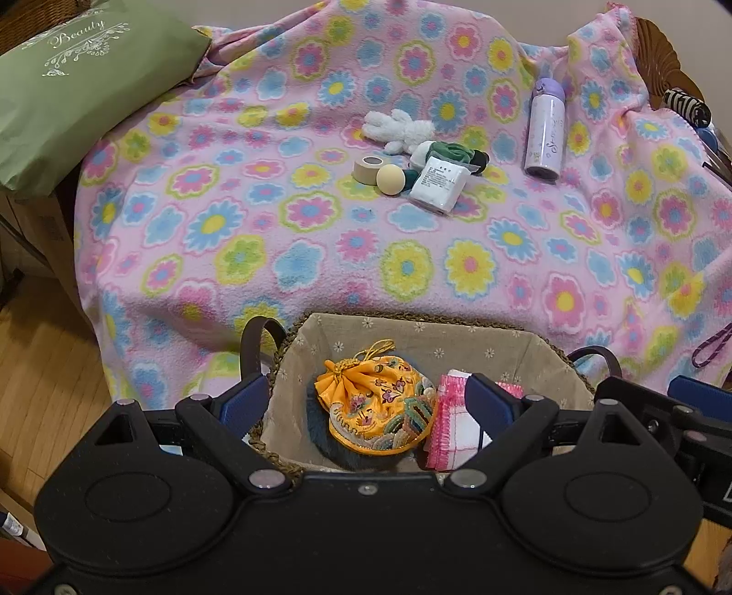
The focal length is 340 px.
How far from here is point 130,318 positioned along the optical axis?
11.07 inches

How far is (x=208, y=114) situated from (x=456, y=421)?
0.55 meters

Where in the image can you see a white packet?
(439, 183)

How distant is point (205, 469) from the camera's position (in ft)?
0.19

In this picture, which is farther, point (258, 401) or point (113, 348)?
point (113, 348)

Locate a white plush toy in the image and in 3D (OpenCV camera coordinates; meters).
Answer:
(400, 128), at (0.048, -0.258, 0.472)

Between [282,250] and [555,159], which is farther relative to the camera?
[555,159]

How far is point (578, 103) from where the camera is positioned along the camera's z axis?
44.3 centimetres

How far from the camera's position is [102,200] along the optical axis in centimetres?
33.2

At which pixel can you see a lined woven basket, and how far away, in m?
(435, 346), 0.303 m

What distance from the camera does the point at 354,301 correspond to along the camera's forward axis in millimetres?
300

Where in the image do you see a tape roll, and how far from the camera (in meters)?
[368, 167], 0.402 meters

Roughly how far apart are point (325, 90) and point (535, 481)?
23.06 inches

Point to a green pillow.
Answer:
(78,87)

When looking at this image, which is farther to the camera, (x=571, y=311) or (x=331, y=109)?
(x=331, y=109)

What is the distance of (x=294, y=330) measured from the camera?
264 millimetres

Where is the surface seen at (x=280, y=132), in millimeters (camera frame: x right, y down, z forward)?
(-140, -263, 481)

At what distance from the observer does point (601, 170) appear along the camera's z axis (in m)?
0.44

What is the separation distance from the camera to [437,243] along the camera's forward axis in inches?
13.09

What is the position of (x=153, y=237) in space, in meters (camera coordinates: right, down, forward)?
(-0.239, -0.068, 0.320)

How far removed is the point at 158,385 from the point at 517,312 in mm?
373

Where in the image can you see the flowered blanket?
(320, 238)

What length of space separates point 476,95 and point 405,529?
23.49 inches
